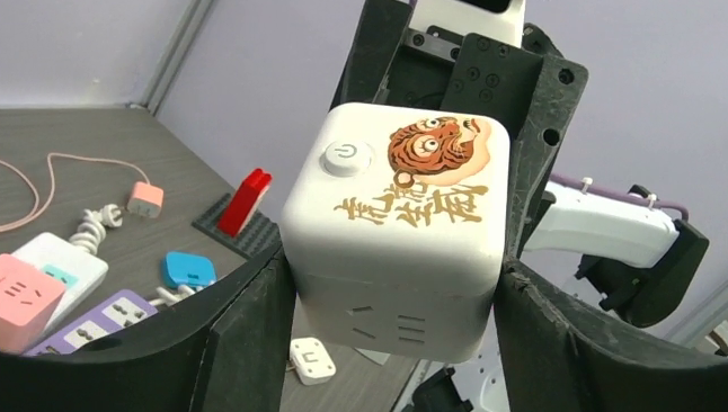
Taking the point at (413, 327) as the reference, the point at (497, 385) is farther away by 0.389m.
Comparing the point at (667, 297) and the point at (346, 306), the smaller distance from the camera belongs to the point at (346, 306).
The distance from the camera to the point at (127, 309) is 0.549m.
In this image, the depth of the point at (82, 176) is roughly 0.724m.
